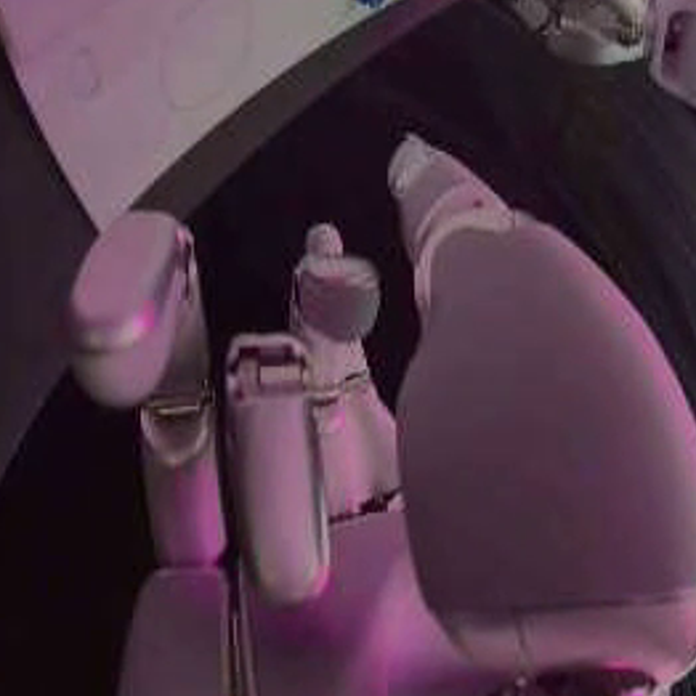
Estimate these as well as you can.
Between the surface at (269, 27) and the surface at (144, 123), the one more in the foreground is the surface at (144, 123).
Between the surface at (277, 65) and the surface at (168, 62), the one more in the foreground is the surface at (168, 62).
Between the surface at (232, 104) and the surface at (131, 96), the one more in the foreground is the surface at (131, 96).
